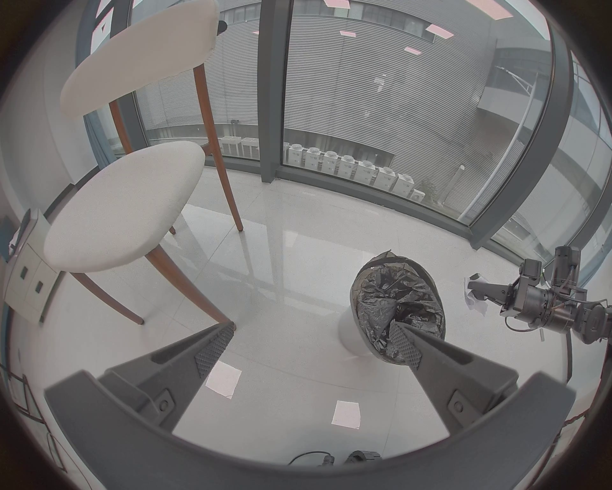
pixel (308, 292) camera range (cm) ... 57
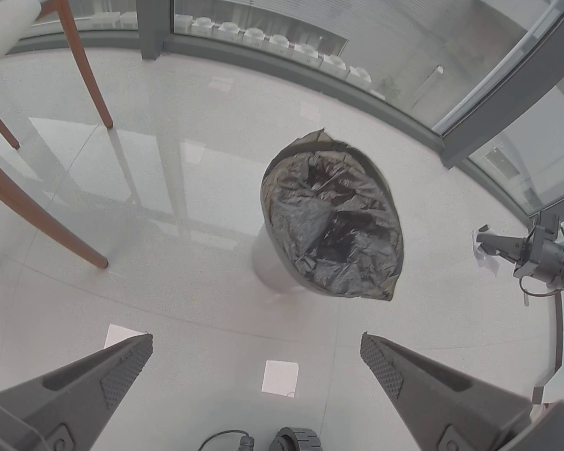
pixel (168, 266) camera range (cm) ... 44
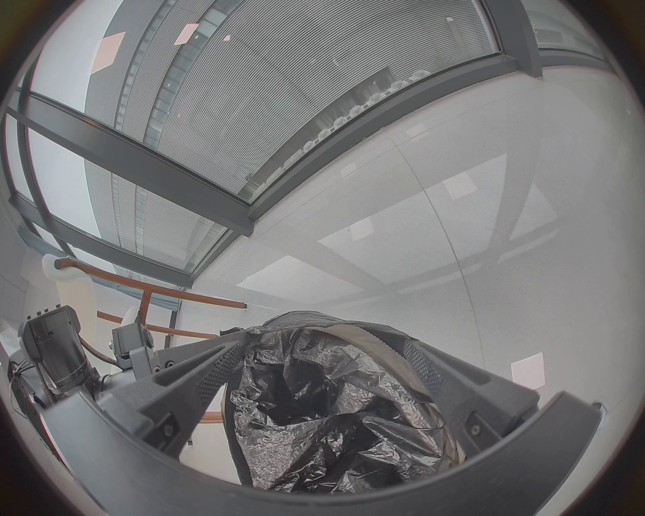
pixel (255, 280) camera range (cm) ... 70
